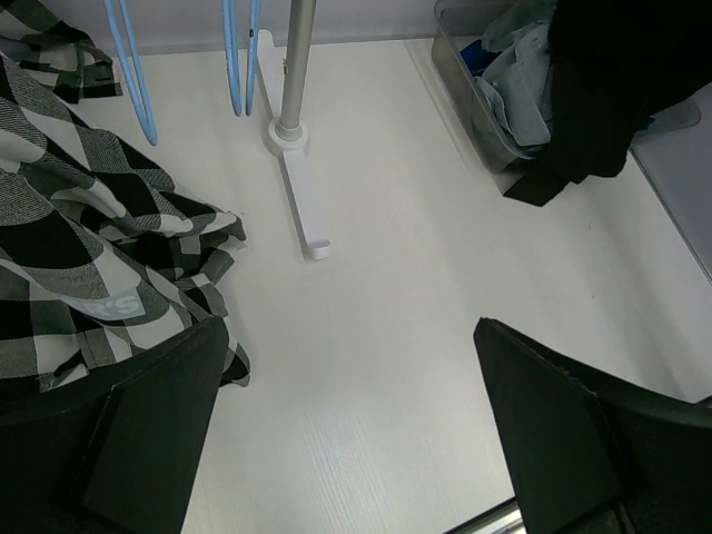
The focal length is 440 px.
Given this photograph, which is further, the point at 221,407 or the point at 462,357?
the point at 462,357

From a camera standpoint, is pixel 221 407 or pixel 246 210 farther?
pixel 246 210

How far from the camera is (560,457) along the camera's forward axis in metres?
0.090

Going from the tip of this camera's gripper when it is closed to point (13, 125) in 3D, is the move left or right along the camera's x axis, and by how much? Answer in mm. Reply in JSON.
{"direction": "left", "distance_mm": 176}

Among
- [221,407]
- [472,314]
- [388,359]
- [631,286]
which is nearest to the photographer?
[221,407]

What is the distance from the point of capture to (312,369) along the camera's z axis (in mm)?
501

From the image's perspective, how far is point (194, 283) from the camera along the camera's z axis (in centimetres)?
41.8

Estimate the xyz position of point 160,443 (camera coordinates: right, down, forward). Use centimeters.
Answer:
(-4.5, 3.9, 9.8)

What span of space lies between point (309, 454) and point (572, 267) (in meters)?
0.463

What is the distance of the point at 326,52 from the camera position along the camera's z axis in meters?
0.694

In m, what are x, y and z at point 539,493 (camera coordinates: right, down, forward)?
(0.042, 0.052, 0.100)

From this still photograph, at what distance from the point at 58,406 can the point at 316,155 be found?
573 mm

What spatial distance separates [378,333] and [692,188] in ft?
2.036

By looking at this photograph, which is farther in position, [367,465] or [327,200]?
[327,200]

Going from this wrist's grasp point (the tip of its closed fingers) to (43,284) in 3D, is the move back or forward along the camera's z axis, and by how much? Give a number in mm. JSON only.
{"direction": "forward", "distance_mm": 103}

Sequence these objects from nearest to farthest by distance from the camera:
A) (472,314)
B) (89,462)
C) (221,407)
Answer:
(89,462)
(221,407)
(472,314)

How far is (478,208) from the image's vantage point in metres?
0.647

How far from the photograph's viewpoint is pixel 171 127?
576 mm

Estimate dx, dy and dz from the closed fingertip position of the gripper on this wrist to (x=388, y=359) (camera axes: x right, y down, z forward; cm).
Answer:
(4.0, 8.9, 37.8)

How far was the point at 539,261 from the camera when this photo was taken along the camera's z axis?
638 millimetres

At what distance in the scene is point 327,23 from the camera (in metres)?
0.689

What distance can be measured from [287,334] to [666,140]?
74.1cm

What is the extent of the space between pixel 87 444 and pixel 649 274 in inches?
31.27

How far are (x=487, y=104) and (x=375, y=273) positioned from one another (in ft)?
0.967

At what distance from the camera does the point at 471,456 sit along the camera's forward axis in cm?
50.7

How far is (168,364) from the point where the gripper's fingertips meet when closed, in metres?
0.064

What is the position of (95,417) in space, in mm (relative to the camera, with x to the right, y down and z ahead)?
(-45, 25, 74)
